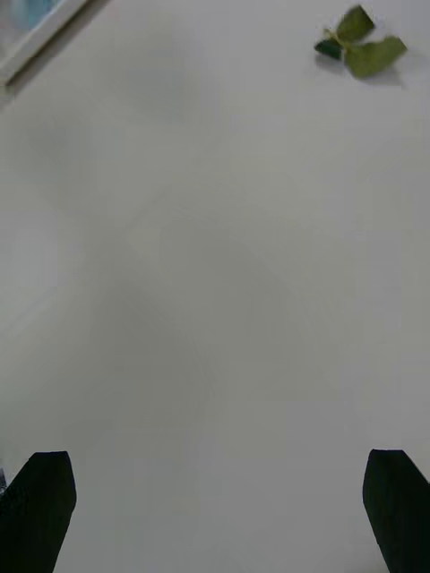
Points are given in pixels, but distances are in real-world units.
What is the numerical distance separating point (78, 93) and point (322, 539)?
0.655 m

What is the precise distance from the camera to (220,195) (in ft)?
1.284

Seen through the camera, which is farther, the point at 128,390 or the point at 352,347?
the point at 128,390

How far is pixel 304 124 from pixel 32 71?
54.8cm

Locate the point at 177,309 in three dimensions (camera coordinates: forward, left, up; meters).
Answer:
(0.376, 0.035, -0.023)

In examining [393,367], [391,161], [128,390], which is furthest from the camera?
[128,390]

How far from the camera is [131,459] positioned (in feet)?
1.152

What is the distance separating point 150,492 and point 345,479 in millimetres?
180

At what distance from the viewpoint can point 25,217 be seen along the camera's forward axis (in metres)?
0.527

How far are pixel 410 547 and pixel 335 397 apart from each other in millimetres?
223

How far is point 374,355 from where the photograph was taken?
288 millimetres

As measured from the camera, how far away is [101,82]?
0.541m

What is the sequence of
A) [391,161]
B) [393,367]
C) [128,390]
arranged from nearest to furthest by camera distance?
[393,367]
[391,161]
[128,390]

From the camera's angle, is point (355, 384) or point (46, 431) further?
point (46, 431)

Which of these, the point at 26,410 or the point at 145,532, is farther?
the point at 26,410

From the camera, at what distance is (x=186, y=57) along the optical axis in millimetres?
476

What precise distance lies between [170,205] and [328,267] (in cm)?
19.8

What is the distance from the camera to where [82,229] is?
46.8 cm

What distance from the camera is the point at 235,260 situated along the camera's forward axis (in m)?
0.363

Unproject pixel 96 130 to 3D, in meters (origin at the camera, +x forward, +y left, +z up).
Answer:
(0.514, 0.168, 0.232)

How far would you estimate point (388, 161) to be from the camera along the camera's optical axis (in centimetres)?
32.5

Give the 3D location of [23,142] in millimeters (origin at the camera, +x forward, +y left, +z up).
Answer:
(585, 313, 244)

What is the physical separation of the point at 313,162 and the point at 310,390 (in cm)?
22.4
